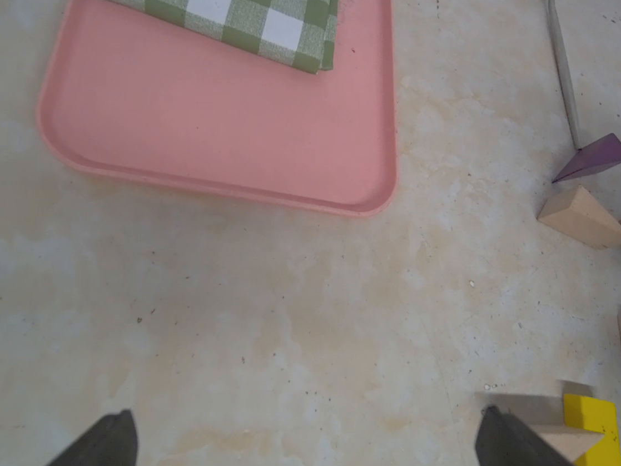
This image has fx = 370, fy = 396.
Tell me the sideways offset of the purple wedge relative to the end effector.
Right 0.252 metres

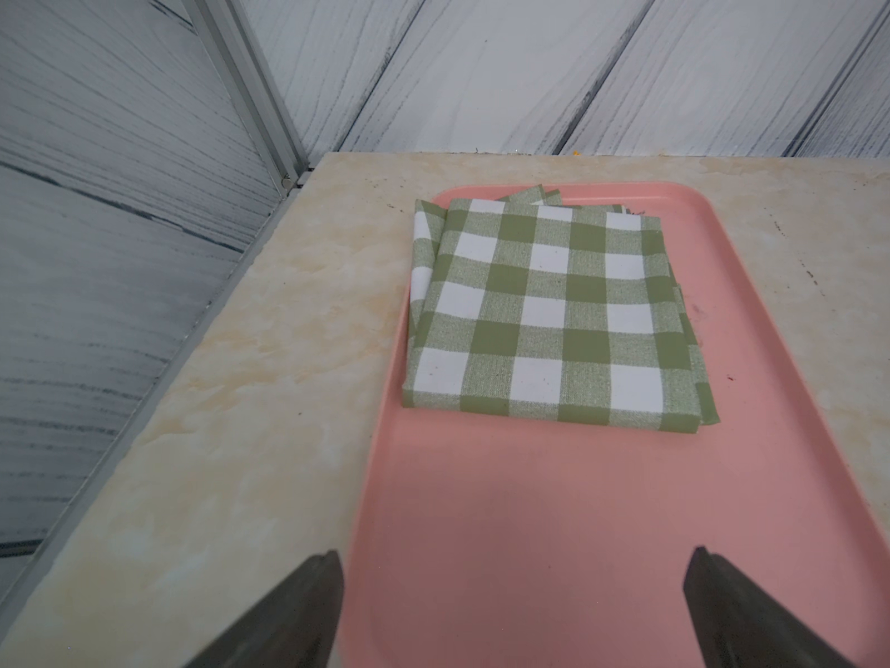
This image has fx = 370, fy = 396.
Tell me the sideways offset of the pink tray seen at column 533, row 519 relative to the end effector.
Right 0.016 metres

